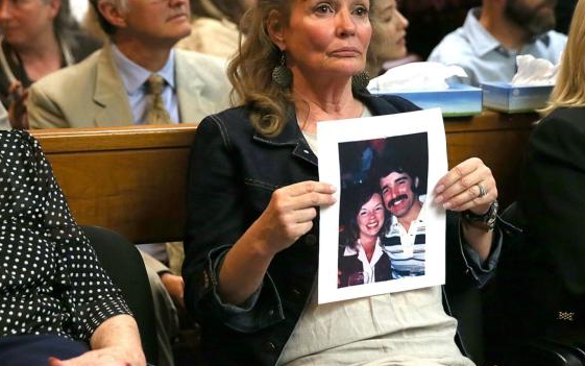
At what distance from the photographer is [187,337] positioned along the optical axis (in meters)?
3.42

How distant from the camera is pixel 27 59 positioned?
4251 mm

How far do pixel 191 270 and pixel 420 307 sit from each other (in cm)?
46

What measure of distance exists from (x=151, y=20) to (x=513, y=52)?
1310 mm

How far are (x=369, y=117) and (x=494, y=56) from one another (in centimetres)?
190

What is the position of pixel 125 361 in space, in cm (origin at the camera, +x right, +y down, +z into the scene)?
(-28, 30, 220)

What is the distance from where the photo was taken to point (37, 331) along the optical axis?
7.59ft

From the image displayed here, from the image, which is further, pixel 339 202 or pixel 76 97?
pixel 76 97

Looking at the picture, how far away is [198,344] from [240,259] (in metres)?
1.08

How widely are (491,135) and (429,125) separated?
1.99 feet

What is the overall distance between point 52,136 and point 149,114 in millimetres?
825

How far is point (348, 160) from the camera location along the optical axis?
2.36m

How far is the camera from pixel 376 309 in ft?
8.30

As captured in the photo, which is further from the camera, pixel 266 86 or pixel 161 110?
pixel 161 110

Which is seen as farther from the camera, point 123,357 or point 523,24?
point 523,24

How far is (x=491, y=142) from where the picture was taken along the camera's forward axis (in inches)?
119

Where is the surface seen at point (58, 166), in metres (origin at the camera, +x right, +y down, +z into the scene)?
(-0.49, -0.04, 2.73)

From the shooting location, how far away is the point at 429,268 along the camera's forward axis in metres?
2.49

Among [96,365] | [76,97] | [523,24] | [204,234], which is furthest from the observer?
[523,24]

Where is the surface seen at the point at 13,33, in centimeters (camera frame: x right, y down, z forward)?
(-91, -49, 421)

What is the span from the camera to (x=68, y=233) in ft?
7.91

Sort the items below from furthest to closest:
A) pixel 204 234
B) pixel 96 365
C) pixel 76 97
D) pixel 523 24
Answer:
pixel 523 24 > pixel 76 97 > pixel 204 234 > pixel 96 365

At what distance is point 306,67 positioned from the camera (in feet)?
8.75
